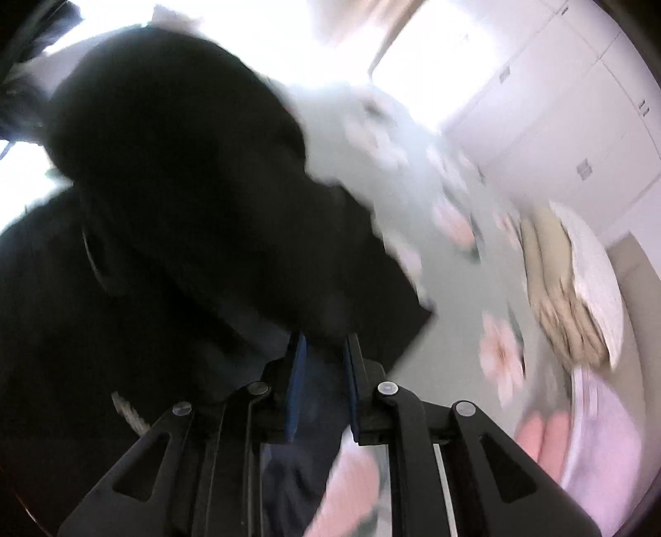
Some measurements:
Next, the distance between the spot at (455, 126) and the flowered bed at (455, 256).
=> about 162.9 centimetres
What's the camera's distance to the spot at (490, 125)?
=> about 131.6 centimetres
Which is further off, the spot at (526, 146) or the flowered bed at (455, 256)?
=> the spot at (526, 146)
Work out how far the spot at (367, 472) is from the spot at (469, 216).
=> about 66.7 centimetres
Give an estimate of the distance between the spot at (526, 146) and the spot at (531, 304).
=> about 144.9 centimetres
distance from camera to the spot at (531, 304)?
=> about 58.2 centimetres
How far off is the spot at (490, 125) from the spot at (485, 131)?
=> about 7.1 centimetres
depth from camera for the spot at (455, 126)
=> about 148.7 centimetres
